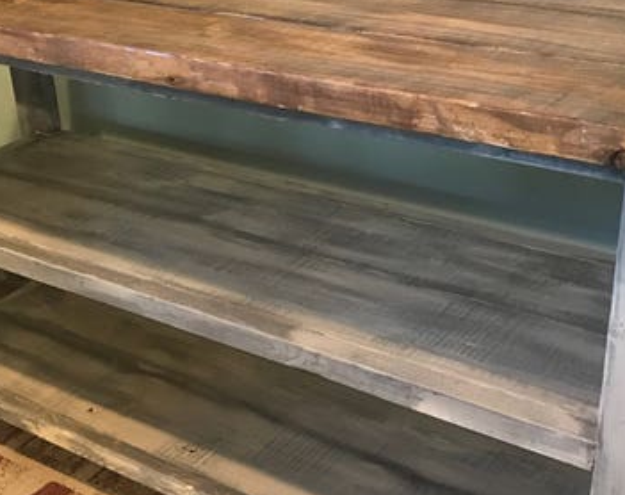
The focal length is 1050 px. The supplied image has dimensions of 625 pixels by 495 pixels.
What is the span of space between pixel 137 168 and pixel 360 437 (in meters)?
0.73

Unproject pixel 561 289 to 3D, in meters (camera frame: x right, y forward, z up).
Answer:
(0.39, 1.65, -0.07)

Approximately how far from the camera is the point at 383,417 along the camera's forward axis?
1.96 metres

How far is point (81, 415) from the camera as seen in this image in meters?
1.99

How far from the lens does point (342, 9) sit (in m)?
1.52

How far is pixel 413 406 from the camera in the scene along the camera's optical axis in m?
1.41

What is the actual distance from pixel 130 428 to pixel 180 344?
314mm

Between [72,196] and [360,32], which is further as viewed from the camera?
[72,196]

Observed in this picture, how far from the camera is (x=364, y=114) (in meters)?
1.22

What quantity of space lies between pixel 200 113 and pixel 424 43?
3.32 feet

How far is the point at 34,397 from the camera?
6.72 ft

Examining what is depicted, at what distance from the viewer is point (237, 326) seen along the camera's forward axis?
61.2 inches

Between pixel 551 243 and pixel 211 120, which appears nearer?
pixel 551 243

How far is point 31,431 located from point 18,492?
0.14 m

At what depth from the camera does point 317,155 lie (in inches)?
84.3

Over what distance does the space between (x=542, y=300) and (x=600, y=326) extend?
0.11 metres

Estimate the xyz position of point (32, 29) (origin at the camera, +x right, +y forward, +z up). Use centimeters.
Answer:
(-40, 149, 31)

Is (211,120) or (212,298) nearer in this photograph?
(212,298)

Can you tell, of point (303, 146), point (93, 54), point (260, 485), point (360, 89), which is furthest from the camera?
point (303, 146)

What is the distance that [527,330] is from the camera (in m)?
1.52

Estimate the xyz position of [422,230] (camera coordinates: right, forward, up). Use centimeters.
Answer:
(19, 184, 3)

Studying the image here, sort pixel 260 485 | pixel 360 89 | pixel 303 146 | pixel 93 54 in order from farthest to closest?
pixel 303 146 > pixel 260 485 > pixel 93 54 > pixel 360 89

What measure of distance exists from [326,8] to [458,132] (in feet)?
1.51
